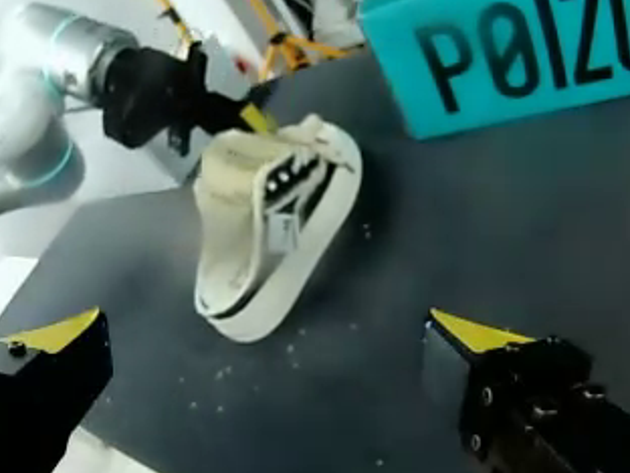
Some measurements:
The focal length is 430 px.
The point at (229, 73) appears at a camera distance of 0.769 m.
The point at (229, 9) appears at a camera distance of 2.169 m.
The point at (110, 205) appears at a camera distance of 0.763 m.
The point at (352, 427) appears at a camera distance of 0.279 m.
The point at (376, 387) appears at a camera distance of 0.293 m.
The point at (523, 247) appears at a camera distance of 0.304 m.
